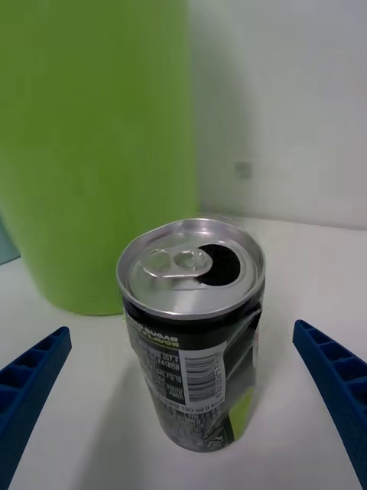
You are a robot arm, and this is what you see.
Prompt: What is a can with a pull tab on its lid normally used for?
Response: It is normally used to hold a drink.

Prompt: For this image, determine the depth of the aluminum can at pixel x=193, y=338. (in centimetres) Just the number.
Response: 9.1

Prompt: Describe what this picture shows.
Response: An opened, slightly dented drink can stands on a white surface in front of a large green object, with blue gripper fingers at the left and right edges.

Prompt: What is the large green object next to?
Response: The large green object is next to an opened metal drink can, standing behind it.

Prompt: How broad is the aluminum can at pixel x=193, y=338? (in centimetres) Just the number.
Response: 4.8

